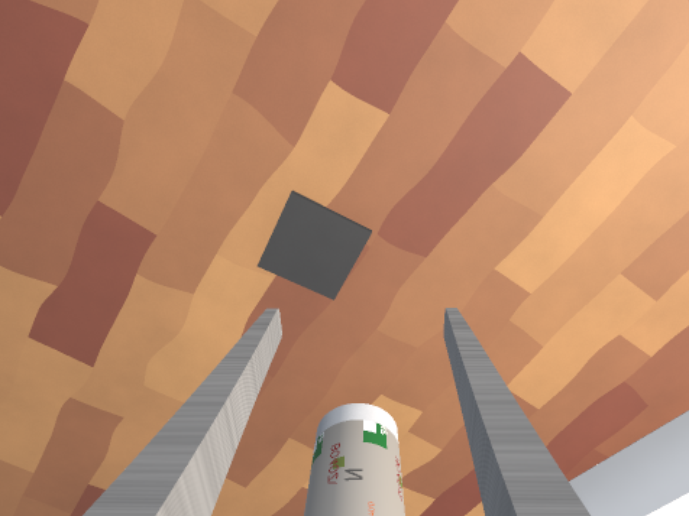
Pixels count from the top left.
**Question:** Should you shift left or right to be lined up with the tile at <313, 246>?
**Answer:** left

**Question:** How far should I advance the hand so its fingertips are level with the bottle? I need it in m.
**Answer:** 0.025 m

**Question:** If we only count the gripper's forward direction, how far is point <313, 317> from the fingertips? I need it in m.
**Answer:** 0.100 m

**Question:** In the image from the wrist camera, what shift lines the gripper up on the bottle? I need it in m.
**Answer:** 0.009 m to the left and 0.133 m down

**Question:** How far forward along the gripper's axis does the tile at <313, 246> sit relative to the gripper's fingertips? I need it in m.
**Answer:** 0.095 m

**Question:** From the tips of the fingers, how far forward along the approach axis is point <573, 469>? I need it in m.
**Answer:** 0.110 m

